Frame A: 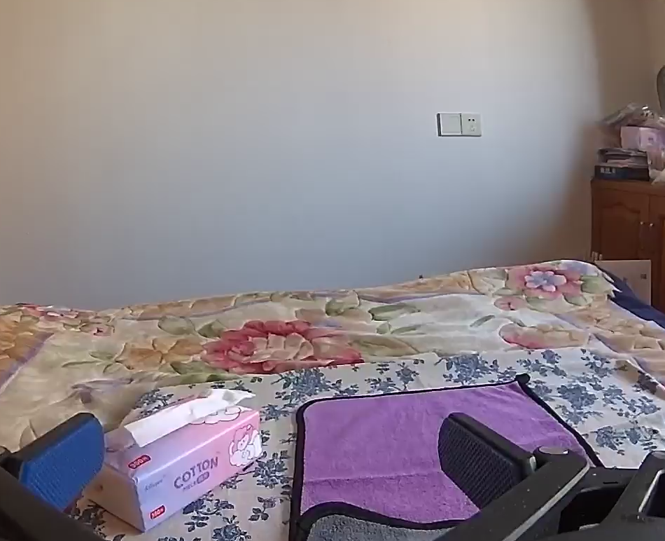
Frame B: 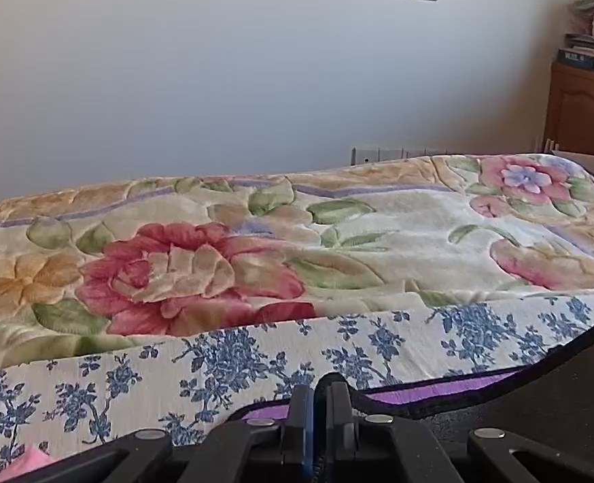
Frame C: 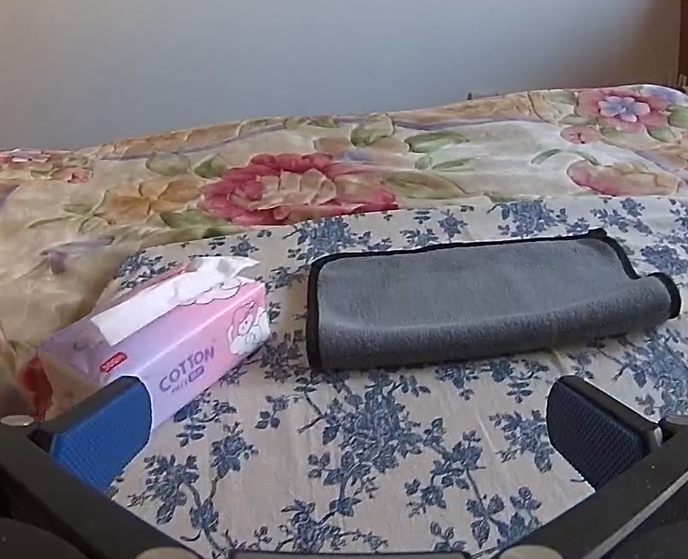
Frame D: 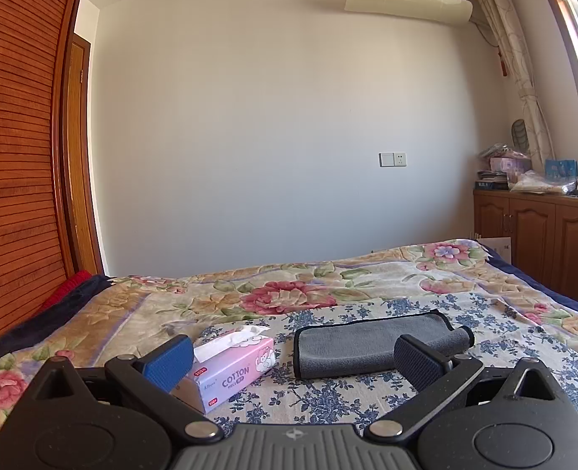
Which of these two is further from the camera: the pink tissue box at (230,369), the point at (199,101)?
The point at (199,101)
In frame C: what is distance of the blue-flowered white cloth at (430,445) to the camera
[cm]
~38 cm
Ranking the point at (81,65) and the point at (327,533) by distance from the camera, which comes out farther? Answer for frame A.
The point at (81,65)
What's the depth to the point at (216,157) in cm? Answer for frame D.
~181 cm
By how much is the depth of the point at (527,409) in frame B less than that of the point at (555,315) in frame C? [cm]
24 cm
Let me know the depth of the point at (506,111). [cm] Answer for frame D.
~176 cm
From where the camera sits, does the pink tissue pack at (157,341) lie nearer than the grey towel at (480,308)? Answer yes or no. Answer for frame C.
Yes
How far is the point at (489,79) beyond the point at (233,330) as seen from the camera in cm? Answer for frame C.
~136 cm
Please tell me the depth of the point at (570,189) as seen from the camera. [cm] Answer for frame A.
~196 cm
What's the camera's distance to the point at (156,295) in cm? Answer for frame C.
~39 cm
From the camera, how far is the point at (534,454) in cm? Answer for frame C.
~36 cm
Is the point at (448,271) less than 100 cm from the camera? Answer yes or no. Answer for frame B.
Yes
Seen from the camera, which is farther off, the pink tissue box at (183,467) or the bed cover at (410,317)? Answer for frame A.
The bed cover
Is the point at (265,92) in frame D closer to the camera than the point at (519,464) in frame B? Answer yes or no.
No
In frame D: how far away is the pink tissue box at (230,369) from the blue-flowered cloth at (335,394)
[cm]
~15 cm
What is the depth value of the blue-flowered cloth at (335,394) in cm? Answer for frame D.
~39 cm
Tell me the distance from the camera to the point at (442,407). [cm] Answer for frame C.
~41 cm
